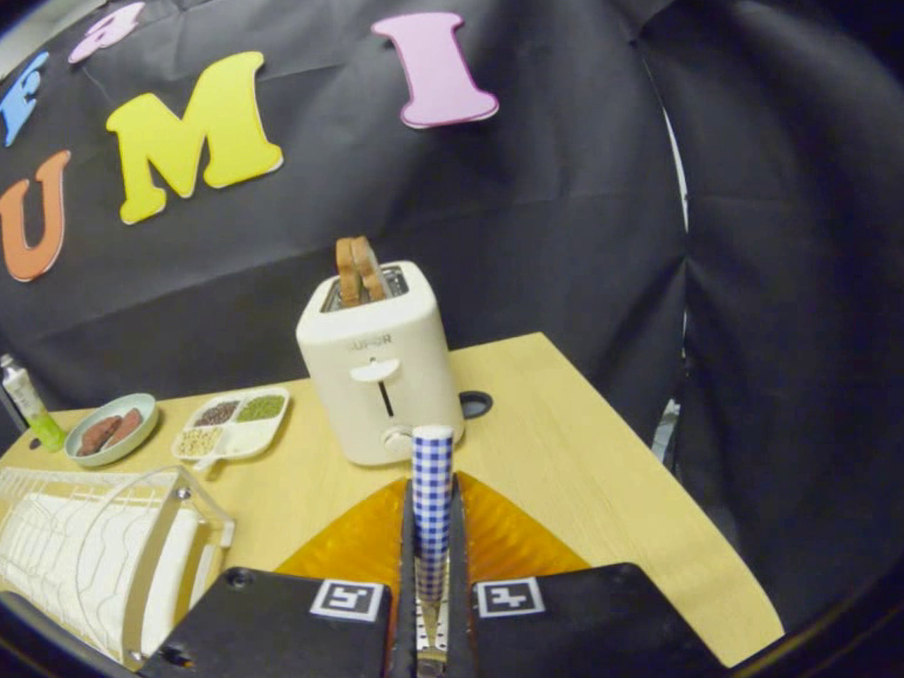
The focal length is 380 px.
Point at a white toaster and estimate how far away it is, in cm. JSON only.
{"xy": [372, 347], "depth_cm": 28.9}
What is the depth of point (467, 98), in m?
0.503
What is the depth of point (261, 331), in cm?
60.5
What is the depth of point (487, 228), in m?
0.591
